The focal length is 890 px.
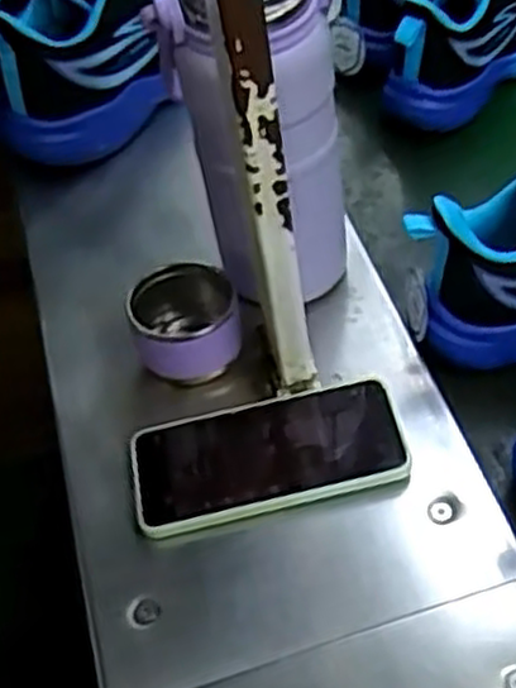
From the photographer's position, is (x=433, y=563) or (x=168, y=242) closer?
(x=433, y=563)

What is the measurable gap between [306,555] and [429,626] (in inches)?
3.18

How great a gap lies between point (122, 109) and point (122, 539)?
0.392 metres

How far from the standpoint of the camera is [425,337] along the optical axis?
1.914ft

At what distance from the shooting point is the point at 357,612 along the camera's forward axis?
1.527 feet

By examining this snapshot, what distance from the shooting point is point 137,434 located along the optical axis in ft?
1.825

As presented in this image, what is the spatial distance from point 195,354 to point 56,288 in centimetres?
15.6

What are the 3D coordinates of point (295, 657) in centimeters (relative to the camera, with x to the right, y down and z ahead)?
(2.0, 16.6, 45.6)

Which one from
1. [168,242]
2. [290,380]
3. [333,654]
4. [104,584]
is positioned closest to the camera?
[333,654]

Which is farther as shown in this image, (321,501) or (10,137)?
(10,137)

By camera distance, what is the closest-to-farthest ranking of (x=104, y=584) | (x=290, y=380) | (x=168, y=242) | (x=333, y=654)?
(x=333, y=654)
(x=104, y=584)
(x=290, y=380)
(x=168, y=242)

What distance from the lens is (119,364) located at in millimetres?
596

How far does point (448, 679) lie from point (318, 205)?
30.5 centimetres

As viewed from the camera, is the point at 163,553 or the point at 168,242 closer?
the point at 163,553

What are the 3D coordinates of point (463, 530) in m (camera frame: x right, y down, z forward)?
(0.118, 0.108, 0.494)

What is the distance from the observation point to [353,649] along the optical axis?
0.454m

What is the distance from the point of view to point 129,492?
1.748 ft

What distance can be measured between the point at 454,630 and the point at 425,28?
501 mm

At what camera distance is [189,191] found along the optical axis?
2.383 ft

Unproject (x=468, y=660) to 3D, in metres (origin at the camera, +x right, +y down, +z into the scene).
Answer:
(0.109, 0.164, 0.437)

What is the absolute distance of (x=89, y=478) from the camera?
20.93 inches

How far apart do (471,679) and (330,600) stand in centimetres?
8.6

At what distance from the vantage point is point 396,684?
0.436 m
